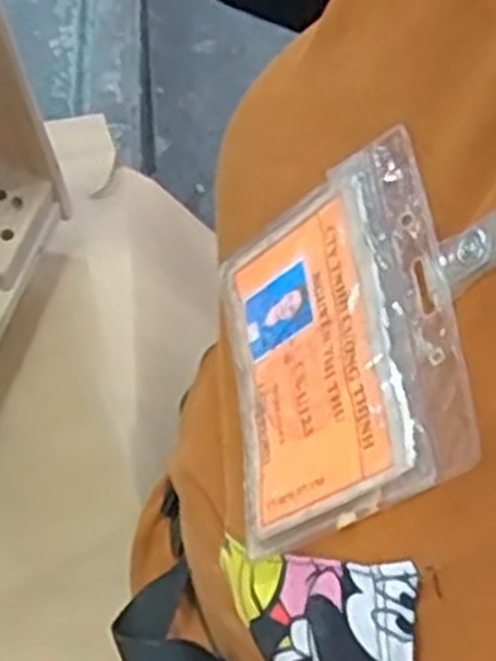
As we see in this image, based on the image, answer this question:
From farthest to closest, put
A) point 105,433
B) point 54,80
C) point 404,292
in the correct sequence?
point 54,80 > point 105,433 > point 404,292

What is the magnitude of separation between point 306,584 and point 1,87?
0.480m

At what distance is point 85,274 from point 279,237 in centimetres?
46.8

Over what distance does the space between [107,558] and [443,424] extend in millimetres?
436

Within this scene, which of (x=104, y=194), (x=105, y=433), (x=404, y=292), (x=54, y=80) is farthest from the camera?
(x=54, y=80)

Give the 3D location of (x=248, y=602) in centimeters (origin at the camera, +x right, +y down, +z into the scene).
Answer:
(0.0, 8.0, 27.8)

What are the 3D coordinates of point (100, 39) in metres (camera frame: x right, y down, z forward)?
(-0.145, -0.285, 0.911)

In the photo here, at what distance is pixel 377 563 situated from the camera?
0.227 m

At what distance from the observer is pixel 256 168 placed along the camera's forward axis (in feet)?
0.988

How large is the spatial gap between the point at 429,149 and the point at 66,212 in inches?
18.87

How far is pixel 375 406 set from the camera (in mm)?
240

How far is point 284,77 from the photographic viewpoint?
0.306 meters

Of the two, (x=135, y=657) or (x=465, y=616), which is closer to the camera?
(x=465, y=616)

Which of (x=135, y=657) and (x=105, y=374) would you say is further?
(x=105, y=374)

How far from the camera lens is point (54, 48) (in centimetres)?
89.1

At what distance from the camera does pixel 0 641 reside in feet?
1.887

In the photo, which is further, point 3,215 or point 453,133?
point 3,215

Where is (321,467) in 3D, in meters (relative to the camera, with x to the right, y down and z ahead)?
(0.019, 0.036, 0.251)

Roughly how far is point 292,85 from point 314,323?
0.084m

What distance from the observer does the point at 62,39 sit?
0.902 metres

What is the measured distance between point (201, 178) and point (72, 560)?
124.9 cm

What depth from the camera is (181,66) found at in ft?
6.167

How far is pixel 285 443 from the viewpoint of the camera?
26.7cm
